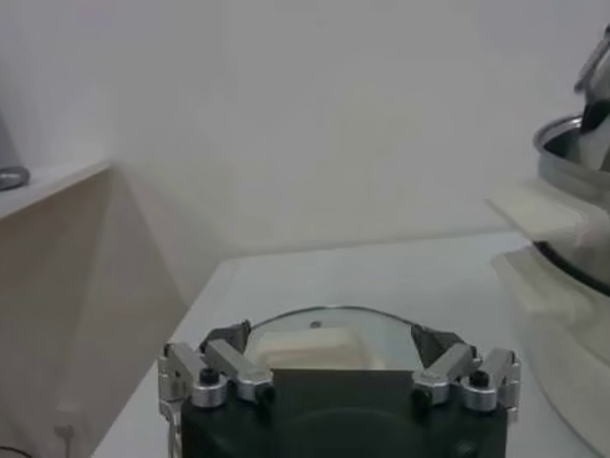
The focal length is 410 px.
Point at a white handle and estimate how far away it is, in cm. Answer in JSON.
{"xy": [545, 213], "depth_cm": 25.1}
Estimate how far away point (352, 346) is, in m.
0.36
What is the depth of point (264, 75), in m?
0.62
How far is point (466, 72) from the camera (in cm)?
58.3
